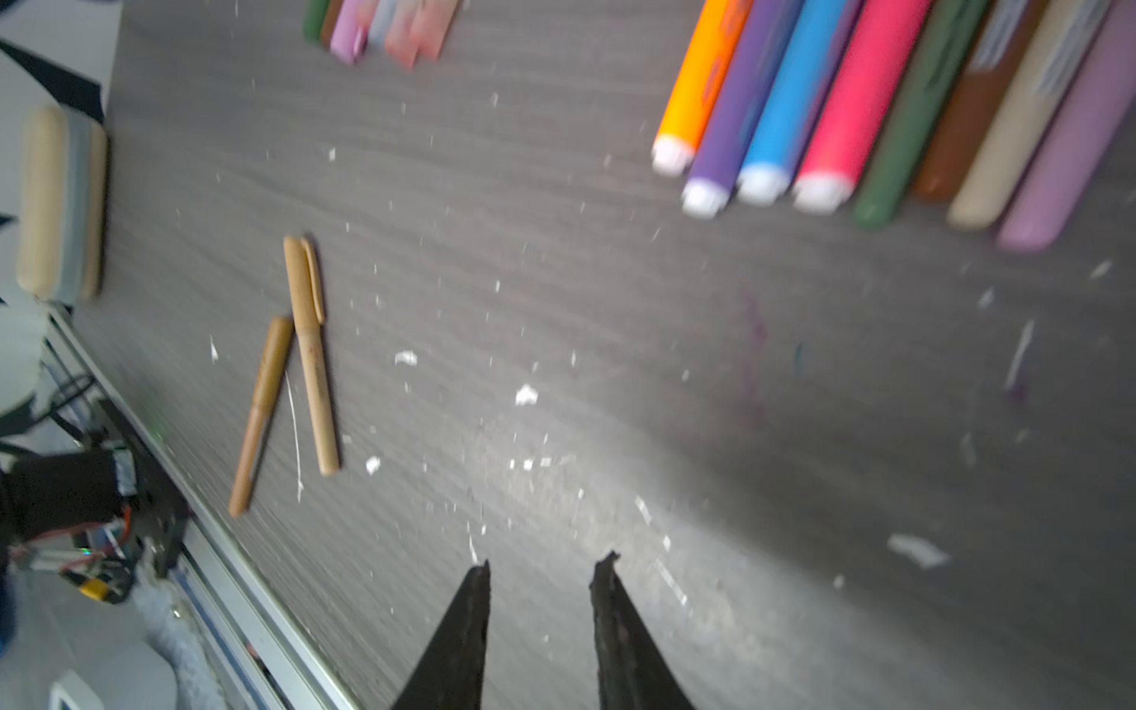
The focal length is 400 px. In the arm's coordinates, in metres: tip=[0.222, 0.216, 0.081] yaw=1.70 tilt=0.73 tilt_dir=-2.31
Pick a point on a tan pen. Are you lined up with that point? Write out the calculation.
Tan pen: pixel (302, 264)
Going straight down, the gripper lands at: (629, 508)
Error right in the picture ≈ -0.195 m
Error up in the picture ≈ 0.115 m
Picture right, in the arm's axes = (cos(yaw), sin(yaw)) = (cos(1.70), sin(1.70)) = (-0.129, 0.992)
Picture up, in the arm's axes = (-sin(yaw), cos(yaw)) = (-0.992, -0.129)
Move = error right × picture right + error up × picture up = -0.195 × (-0.129, 0.992) + 0.115 × (-0.992, -0.129) = (-0.089, -0.208) m
Target = tip + move = (0.222, 0.216) + (-0.089, -0.208) = (0.133, 0.008) m
Length of the move = √((-0.089)² + (-0.208)²) = 0.226 m
Lined up (within 0.02 m)? 0.226 ≥ 0.02, so no
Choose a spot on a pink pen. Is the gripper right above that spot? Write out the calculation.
Pink pen: pixel (428, 28)
Going straight down, the gripper lands at: (629, 508)
Error right in the picture ≈ -0.091 m
Error up in the picture ≈ 0.211 m
Picture right, in the arm's axes = (cos(yaw), sin(yaw)) = (cos(1.70), sin(1.70)) = (-0.129, 0.992)
Picture up, in the arm's axes = (-sin(yaw), cos(yaw)) = (-0.992, -0.129)
Move = error right × picture right + error up × picture up = -0.091 × (-0.129, 0.992) + 0.211 × (-0.992, -0.129) = (-0.198, -0.117) m
Target = tip + move = (0.222, 0.216) + (-0.198, -0.117) = (0.024, 0.099) m
Length of the move = √((-0.198)² + (-0.117)²) = 0.230 m
Lined up (within 0.02 m)? 0.230 ≥ 0.02, so no
